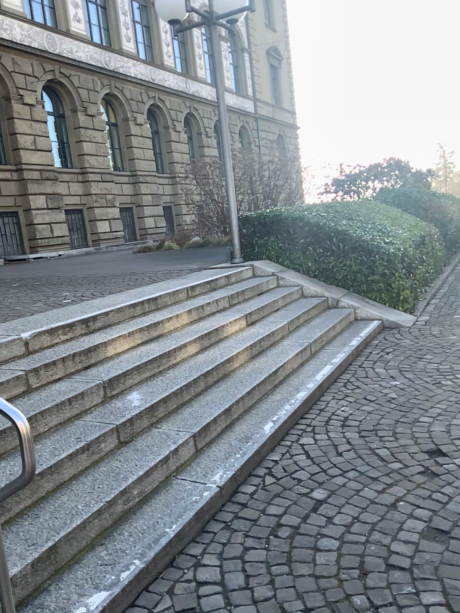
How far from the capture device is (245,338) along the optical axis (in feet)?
15.9

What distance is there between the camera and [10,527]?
2.41 meters

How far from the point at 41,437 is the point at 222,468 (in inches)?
40.5

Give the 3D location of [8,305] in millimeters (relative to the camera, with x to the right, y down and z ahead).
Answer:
(-1959, -9, 4766)

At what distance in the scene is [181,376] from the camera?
13.4ft

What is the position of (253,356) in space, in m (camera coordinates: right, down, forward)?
(0.21, 0.45, 4.86)

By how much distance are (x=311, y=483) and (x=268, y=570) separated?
79cm

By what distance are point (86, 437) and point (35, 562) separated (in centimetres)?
91

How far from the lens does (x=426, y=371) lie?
15.6 feet

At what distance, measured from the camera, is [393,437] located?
3558 mm

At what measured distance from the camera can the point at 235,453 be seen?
10.9 ft

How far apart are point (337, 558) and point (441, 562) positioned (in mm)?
437

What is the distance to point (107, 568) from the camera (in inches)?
91.2

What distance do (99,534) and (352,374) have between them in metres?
2.91

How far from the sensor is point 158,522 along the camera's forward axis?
8.69 ft

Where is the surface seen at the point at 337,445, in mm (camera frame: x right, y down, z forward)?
(696, 905, 3519)

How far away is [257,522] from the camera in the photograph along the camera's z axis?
2.74m

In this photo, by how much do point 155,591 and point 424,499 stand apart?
1.44 m
